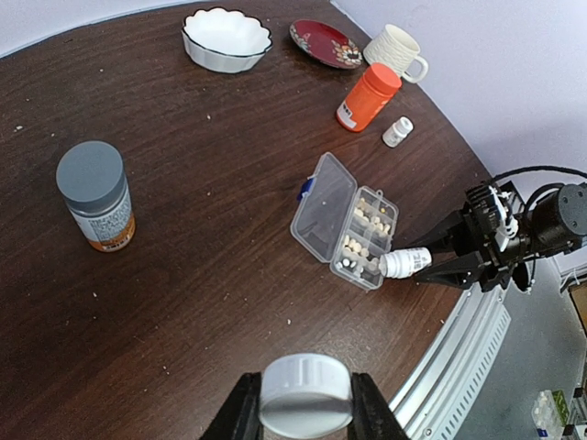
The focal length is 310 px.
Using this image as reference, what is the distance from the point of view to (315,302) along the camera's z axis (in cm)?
32.8

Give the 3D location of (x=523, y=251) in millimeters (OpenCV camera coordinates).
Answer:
(264, 27, 304)

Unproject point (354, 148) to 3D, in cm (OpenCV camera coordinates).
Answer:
(7.9, -12.1, 45.1)

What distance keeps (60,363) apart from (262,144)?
1.107 feet

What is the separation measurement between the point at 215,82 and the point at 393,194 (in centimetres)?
30.9

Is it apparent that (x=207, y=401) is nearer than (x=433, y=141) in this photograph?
Yes

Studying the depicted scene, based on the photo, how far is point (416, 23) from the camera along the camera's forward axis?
0.61m

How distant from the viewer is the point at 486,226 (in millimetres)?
266

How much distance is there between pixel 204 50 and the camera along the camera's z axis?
358mm

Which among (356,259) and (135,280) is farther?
(356,259)

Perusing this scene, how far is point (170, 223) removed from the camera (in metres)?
0.30

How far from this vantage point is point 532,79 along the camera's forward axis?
1.596ft

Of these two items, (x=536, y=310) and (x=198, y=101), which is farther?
(x=536, y=310)

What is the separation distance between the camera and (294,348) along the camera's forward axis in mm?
299

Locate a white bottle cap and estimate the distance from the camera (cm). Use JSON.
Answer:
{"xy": [306, 392], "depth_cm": 7.3}

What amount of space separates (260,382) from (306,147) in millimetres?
361

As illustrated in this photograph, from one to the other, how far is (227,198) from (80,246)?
0.17 metres

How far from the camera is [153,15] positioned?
15.91 inches
